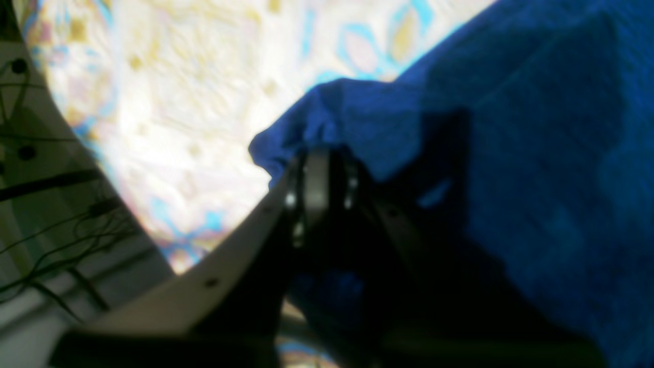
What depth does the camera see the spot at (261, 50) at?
Approx. 0.135 meters.
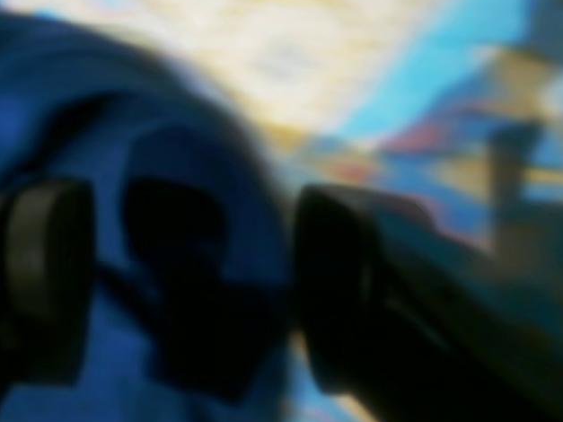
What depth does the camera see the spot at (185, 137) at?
Approx. 0.107 meters.
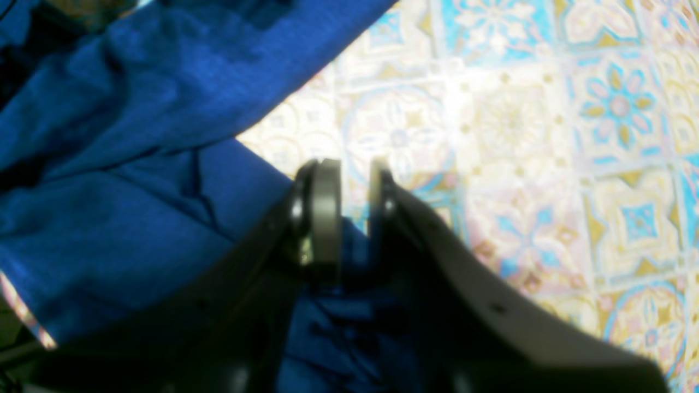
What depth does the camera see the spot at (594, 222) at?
Approx. 0.224 meters.
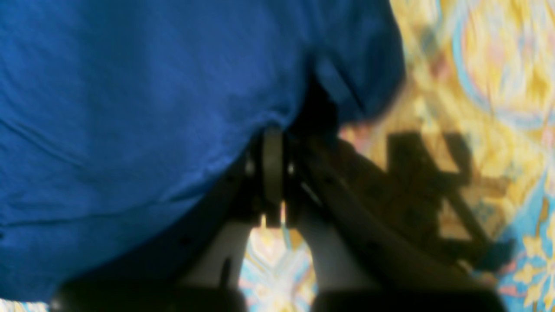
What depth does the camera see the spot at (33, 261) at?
Approx. 0.208 meters.
